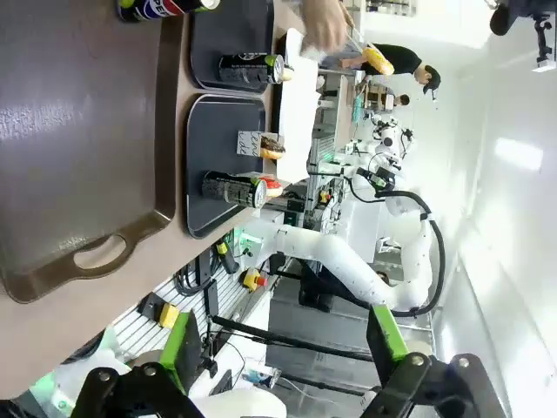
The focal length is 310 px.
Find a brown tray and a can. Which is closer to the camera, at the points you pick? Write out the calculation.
Brown tray: at (90, 78), depth ≈ 26.9 cm
Can: at (242, 191), depth ≈ 55.1 cm
Comparison: 26.9 < 55.1
Closer: brown tray
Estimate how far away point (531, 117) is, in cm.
194.6
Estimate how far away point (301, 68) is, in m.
0.849
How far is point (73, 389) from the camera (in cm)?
40.8
